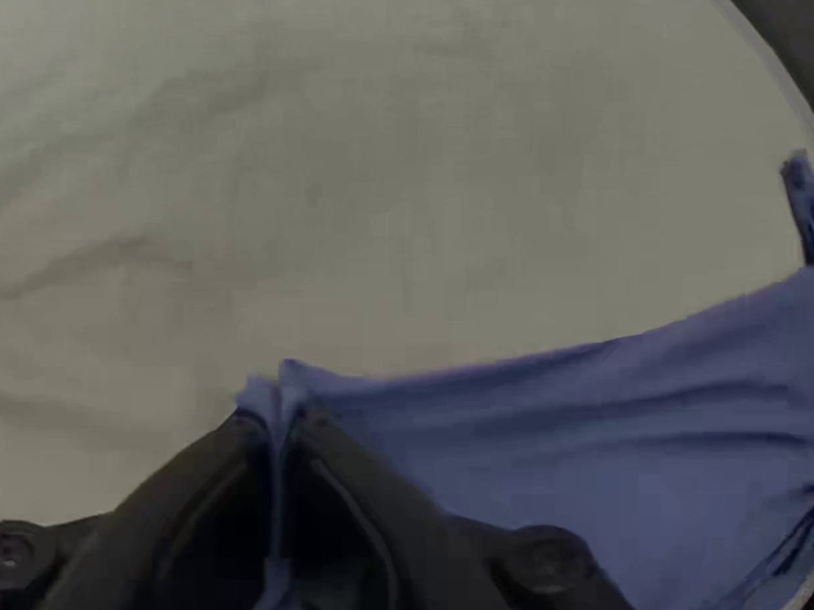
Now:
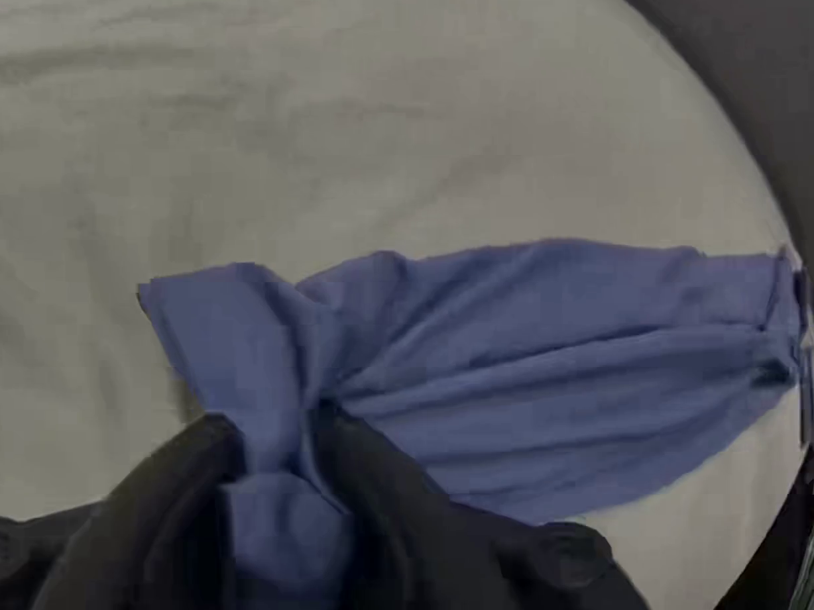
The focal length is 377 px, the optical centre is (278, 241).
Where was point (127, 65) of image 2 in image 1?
[50, 440]
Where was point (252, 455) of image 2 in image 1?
moved
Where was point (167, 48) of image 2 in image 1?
[100, 394]
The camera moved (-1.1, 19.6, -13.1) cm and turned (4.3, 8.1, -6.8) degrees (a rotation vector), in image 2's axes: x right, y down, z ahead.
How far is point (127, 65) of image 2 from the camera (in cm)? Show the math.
Match in image 1: (50, 440)
Lens distortion: too large to triangulate
Depth by eye ≈ 22.8 cm
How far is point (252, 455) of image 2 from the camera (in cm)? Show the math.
Match in image 1: it moved, so can't triangulate
Depth by eye ≈ 11.2 cm
